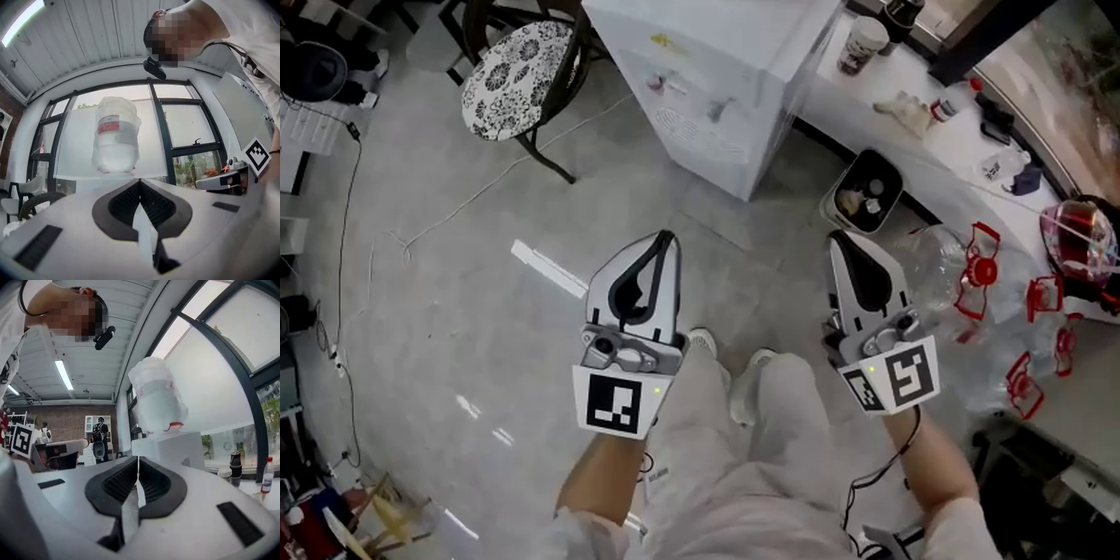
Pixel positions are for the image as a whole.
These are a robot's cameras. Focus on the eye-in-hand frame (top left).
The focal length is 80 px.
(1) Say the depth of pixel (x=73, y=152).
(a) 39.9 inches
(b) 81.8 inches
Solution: a
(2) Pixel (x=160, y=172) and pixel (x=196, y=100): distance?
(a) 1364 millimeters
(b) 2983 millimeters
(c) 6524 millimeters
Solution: a
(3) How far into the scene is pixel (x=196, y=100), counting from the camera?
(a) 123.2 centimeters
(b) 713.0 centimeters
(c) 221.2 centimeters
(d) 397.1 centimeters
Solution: a
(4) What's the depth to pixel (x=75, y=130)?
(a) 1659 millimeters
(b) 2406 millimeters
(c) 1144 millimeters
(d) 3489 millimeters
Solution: c
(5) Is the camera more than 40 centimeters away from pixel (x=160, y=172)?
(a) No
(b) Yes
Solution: b
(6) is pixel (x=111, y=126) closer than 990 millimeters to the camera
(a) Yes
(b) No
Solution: a
